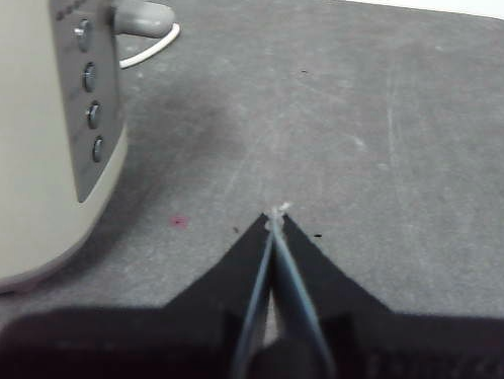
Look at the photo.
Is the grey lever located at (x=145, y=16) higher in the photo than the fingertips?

yes

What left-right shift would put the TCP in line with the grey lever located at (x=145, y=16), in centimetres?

7 cm to the left

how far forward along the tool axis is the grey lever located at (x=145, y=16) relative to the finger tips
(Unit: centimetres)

13 cm

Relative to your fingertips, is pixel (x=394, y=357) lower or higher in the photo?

lower

